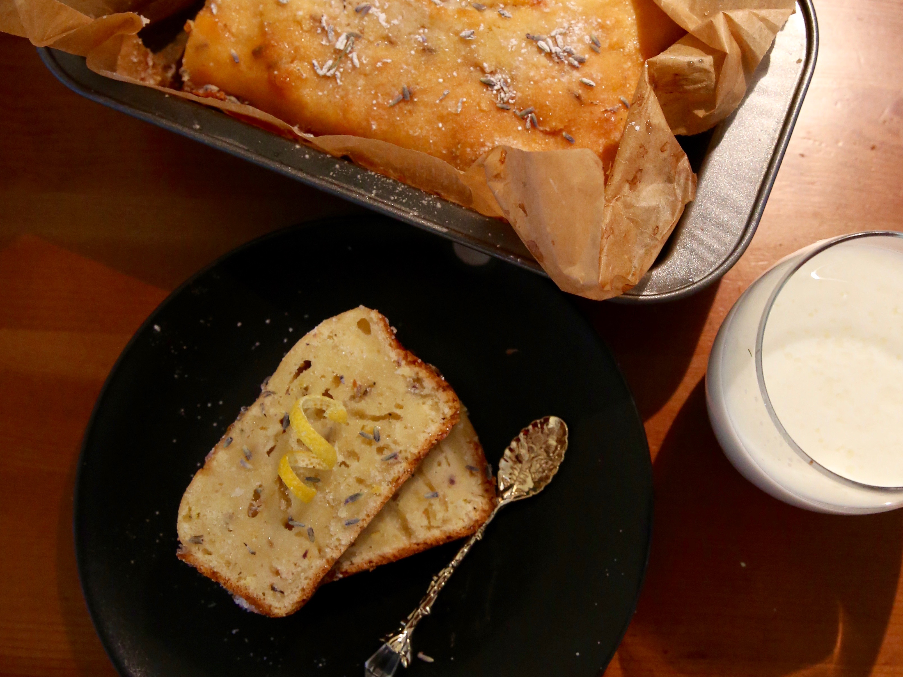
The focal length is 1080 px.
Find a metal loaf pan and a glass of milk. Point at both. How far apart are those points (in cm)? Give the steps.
Metal loaf pan: pixel (710, 154), depth ≈ 33.9 cm
Glass of milk: pixel (863, 373), depth ≈ 33.1 cm
Difference in the image plane ≈ 8.2 cm
Depth difference = 33.9 - 33.1 = 0.8 cm
Distance = sqrt(difference in the image plane^2 + depth difference^2) = sqrt(8.2^2 + 0.8^2) = 8.2 cm
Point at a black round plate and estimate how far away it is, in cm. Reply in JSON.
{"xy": [323, 647], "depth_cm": 36.5}
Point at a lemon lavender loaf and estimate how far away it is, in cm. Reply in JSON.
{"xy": [421, 20], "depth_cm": 35.7}
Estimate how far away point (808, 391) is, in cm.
32.9
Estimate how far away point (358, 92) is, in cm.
35.5
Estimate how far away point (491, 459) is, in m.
0.376
